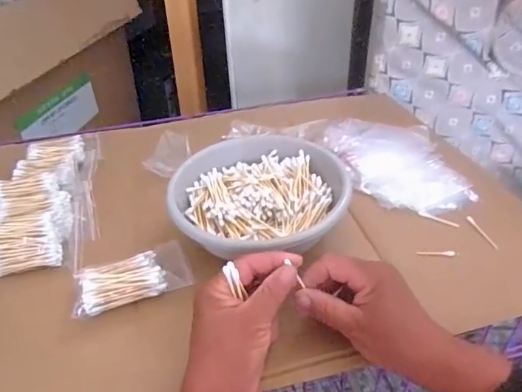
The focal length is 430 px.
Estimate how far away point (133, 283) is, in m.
0.419
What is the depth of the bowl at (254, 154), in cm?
49.4
